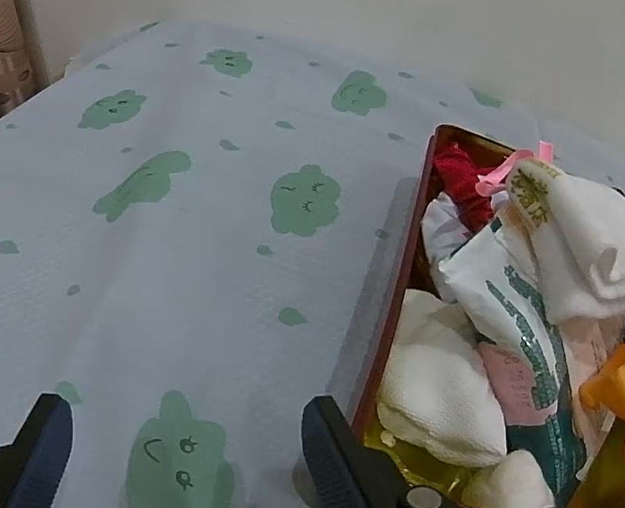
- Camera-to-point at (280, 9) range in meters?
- 0.47m.
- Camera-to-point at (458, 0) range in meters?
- 0.40m.
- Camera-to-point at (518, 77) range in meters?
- 0.43m.
